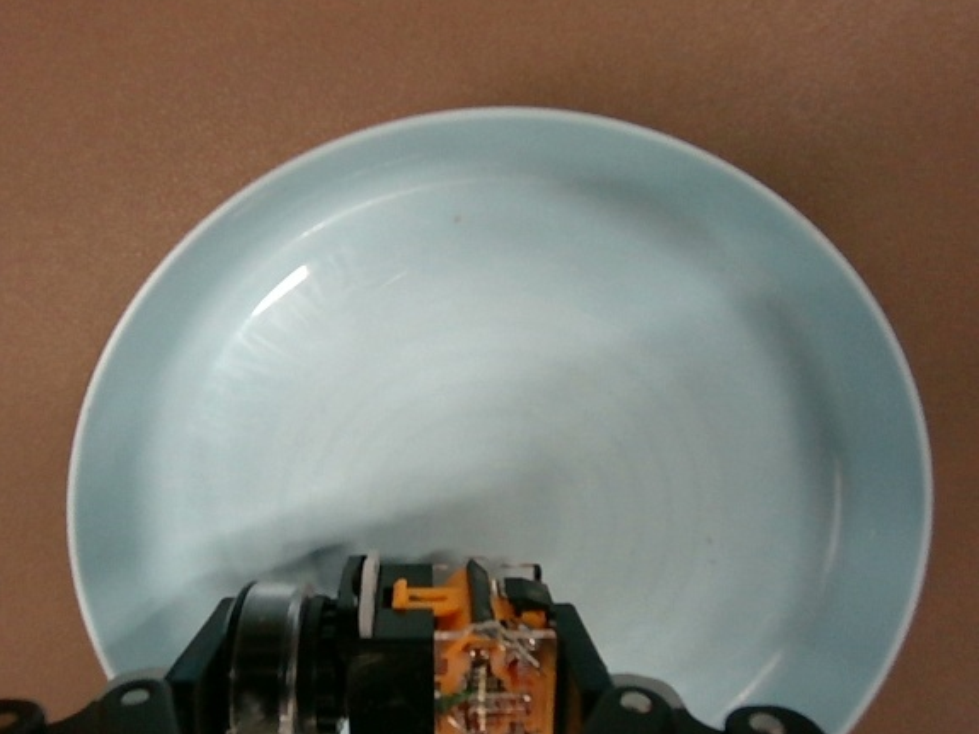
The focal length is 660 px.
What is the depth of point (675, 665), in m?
0.166
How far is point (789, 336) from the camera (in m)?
0.142
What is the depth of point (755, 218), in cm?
13.0
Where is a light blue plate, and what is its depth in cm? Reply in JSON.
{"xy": [526, 334], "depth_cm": 14.8}
